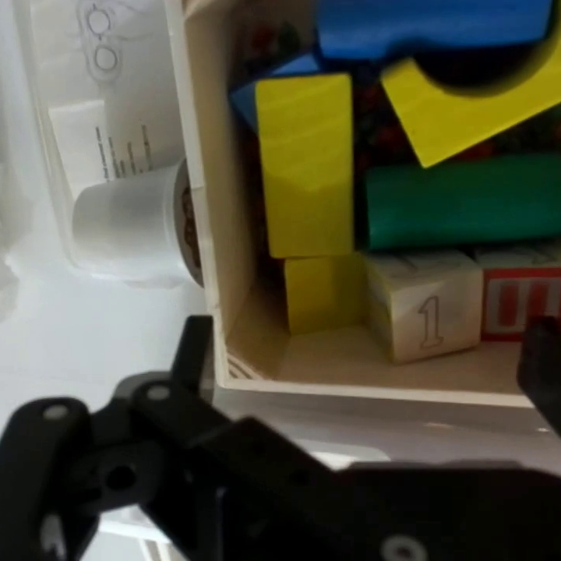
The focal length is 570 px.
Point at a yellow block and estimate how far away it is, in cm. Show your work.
Location: (304, 104)
Endpoints: (302, 77), (314, 255)
Size in the image = sqrt((314 - 302)^2 + (255 - 77)^2) = 178 px
True size ≈ 5.9 cm
Depth = focal length * true size / size in the image = 570 * 5.9 / 178 = 18.9 cm
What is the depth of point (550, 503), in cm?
8.7
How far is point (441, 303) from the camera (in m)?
0.181
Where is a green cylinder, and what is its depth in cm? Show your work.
Location: (498, 199)
Endpoints: (466, 161), (471, 243)
Size in the image = sqrt((471 - 466)^2 + (243 - 161)^2) = 82 px
True size ≈ 2.6 cm
Depth = focal length * true size / size in the image = 570 * 2.6 / 82 = 18.1 cm
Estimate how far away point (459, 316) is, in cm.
18.4
